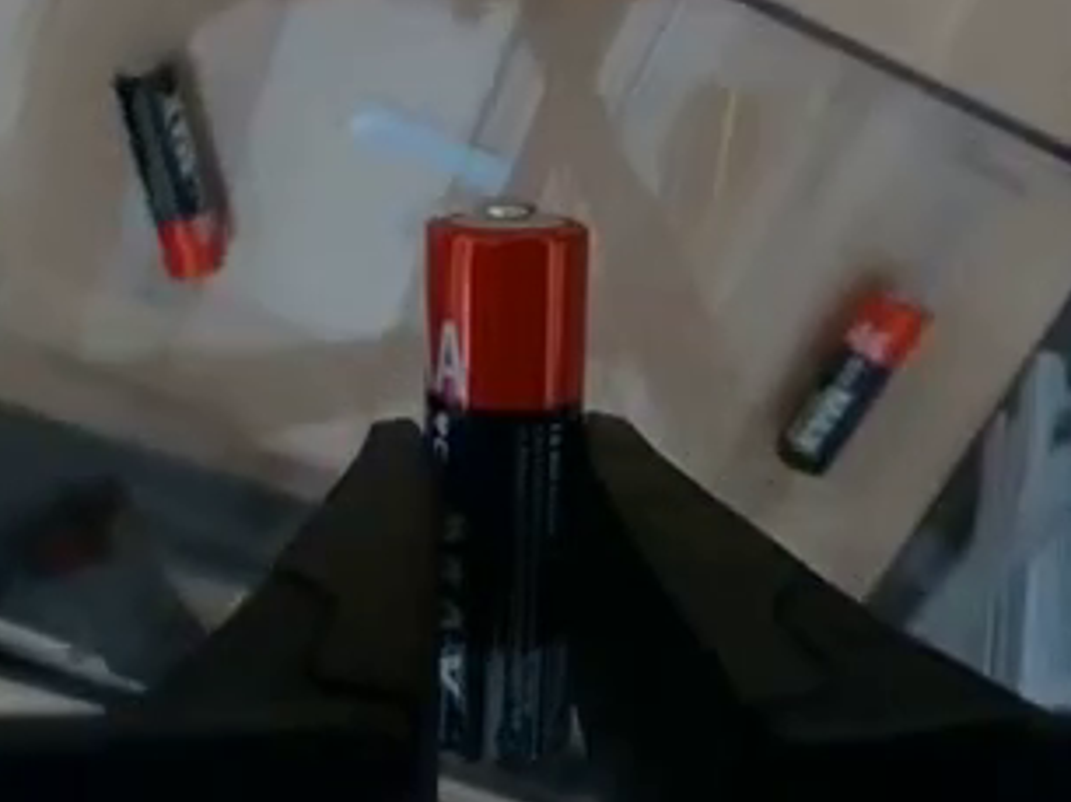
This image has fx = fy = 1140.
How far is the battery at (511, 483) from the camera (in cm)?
9.0
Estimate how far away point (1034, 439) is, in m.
0.27
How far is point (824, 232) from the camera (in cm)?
26.1
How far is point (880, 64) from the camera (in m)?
0.25
